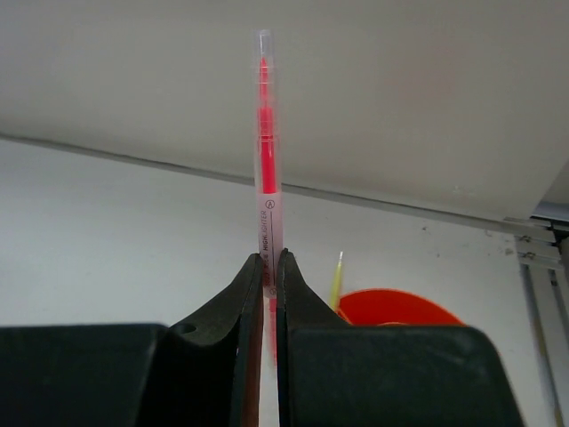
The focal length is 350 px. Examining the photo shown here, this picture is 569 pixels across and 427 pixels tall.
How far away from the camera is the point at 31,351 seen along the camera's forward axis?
0.033 meters

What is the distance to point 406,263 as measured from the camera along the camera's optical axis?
1.394 ft

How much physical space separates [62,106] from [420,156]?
0.581 m

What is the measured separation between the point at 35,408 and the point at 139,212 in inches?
20.20

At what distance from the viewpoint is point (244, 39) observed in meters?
0.415

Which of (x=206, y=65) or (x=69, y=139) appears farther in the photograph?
(x=69, y=139)

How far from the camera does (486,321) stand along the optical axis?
36.8 cm

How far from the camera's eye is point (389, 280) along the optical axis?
16.09 inches

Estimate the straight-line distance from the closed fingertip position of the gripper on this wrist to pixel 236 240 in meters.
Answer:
0.318

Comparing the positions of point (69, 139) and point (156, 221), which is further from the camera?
point (69, 139)

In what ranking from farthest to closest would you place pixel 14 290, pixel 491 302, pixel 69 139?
pixel 69 139 > pixel 14 290 > pixel 491 302

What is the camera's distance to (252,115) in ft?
1.597

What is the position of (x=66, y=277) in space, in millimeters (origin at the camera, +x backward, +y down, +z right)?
(-427, 75, -270)

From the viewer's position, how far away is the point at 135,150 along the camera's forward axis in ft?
2.015

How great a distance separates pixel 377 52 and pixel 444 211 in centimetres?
24.5

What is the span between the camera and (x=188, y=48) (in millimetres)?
445

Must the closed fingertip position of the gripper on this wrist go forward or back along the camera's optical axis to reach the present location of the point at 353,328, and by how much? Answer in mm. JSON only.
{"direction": "back", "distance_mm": 115}

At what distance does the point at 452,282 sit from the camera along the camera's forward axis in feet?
1.326

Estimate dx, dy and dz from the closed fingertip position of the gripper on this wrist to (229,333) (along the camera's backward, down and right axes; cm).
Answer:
(8.0, 0.4, -0.6)

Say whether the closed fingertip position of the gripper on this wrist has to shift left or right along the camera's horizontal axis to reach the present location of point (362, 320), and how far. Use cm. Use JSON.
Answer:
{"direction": "right", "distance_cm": 6.7}

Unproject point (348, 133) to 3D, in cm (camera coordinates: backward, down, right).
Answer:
(-46.3, -10.8, 8.3)

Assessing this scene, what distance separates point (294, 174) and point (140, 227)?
0.775 feet

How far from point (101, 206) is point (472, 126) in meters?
0.510

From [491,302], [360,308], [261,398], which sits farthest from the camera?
[491,302]

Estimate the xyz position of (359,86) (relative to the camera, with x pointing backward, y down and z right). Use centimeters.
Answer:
(-41.3, -15.2, 8.7)

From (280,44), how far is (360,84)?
0.343ft

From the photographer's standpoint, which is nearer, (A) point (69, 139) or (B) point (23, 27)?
(B) point (23, 27)
